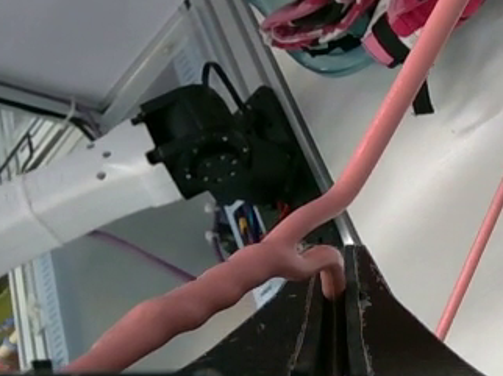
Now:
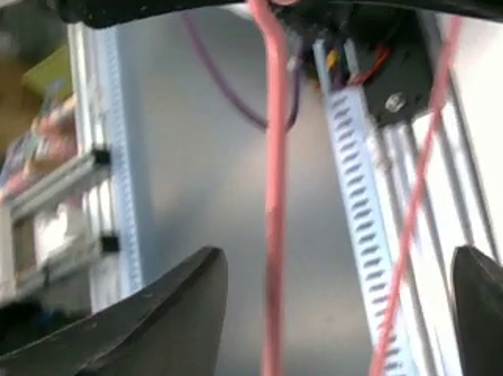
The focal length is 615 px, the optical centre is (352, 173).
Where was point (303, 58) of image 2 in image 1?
[217, 231]
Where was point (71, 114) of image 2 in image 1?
[15, 340]
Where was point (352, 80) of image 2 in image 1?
[263, 236]
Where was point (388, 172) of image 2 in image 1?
hidden
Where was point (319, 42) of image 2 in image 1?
[230, 213]
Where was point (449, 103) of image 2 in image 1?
[348, 237]
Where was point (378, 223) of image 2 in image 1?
hidden
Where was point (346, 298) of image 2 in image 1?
out of view
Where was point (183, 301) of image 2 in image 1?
on the gripper
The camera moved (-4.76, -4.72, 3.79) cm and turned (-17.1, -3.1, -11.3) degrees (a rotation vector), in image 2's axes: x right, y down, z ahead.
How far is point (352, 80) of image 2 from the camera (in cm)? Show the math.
Match in image 1: (263, 236)
Lens distortion: small
Without the rotation = (263, 236) rotated by (17.1, 3.1, 11.3) degrees = (303, 36)
Shift in x = 303 - 352 = -49 px
Pixels from centre = 303 - 352 = -49 px
Depth = (focal length * move right - pixels from centre * move ahead) / shift = (615 * (-4.76) - (-49) * 3.79) / (-49) = (-2927.4 - (-185.71)) / (-49) = -2741.69 / (-49) = 56.0 cm
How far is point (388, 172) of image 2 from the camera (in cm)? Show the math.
Match in image 1: hidden, so can't triangulate
Estimated depth: about 53.0 cm
